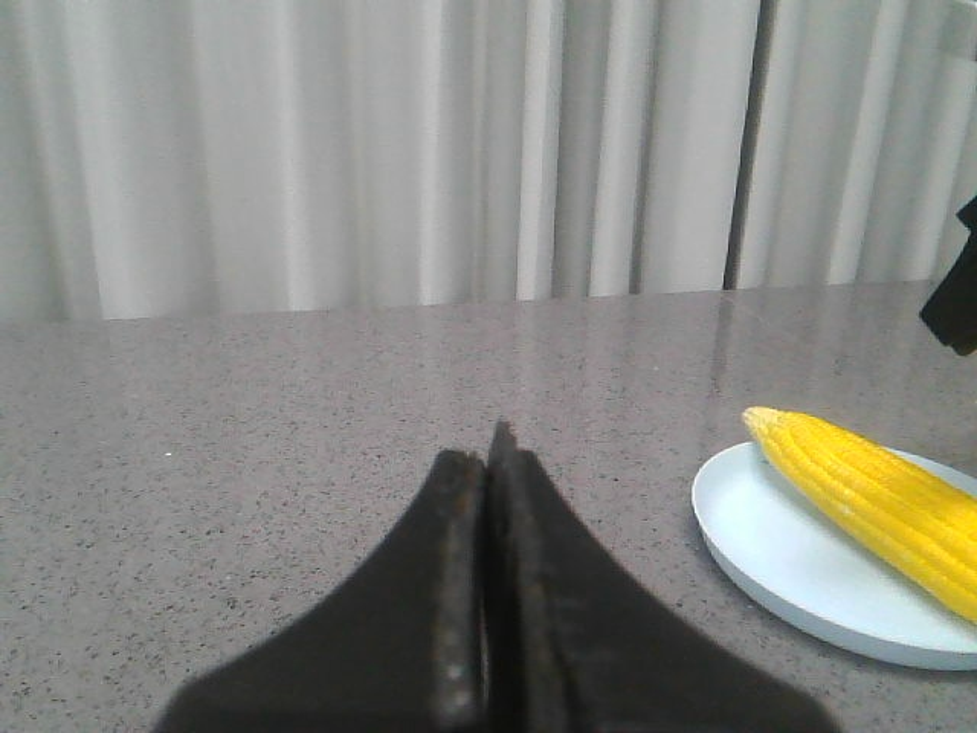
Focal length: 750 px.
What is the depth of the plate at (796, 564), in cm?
35.8
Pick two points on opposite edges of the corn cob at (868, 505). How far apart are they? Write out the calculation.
Actual size ≈ 5.1 cm
Edge pixels: (849, 532), (903, 458)
Apparent size = sqrt((903 - 849)^2 + (532 - 458)^2) = 92 px
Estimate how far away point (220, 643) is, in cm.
33.5
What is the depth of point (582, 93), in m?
0.768
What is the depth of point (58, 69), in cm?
66.3
